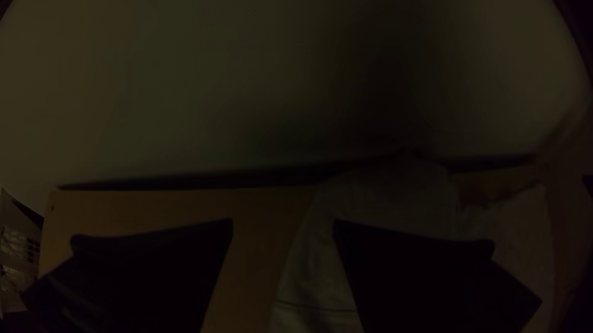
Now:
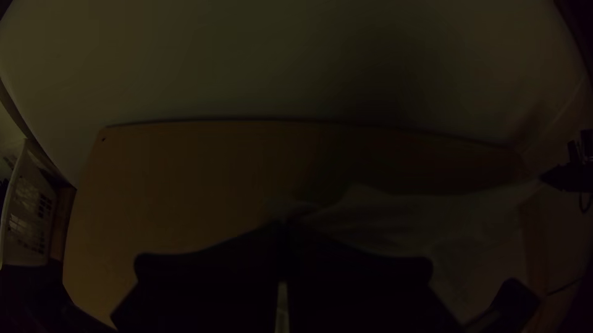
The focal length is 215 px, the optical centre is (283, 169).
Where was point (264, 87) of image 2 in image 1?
[230, 130]
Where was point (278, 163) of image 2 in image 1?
[266, 255]
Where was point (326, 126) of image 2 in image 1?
[339, 177]
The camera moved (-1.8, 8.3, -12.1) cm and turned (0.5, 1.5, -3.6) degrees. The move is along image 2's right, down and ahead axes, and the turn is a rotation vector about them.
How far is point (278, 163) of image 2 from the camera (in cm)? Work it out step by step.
Same point in image 1: (266, 255)
Lens distortion: too large to triangulate
Depth: about 29.4 cm
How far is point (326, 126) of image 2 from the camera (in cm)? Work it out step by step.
Same point in image 1: (339, 177)
Lens distortion: small
Corrected for the turn = (339, 177) rotated by (-0.5, -1.5, 3.6) degrees = (332, 182)
Shift in y = 182 - 126 = 56 px
Pixels from centre = 182 - 169 = 13 px
Depth = (focal length * move down - pixels from centre * move ahead) / shift = (215 * 8.3 - 13 * (-12.1)) / 56 = (1784.5 - (-157.3)) / 56 = 1941.8 / 56 = 34.7 cm
